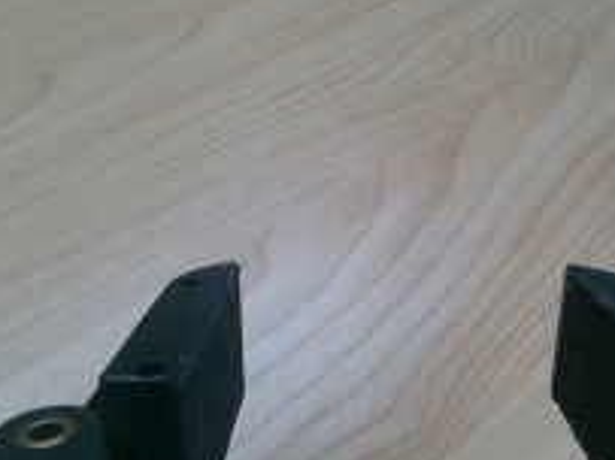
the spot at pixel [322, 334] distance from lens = 184 millimetres.
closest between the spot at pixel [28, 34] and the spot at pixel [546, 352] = The spot at pixel [546, 352].
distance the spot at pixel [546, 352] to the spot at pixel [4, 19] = 219 millimetres.
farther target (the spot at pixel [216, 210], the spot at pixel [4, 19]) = The spot at pixel [4, 19].
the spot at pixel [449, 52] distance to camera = 280 millimetres.
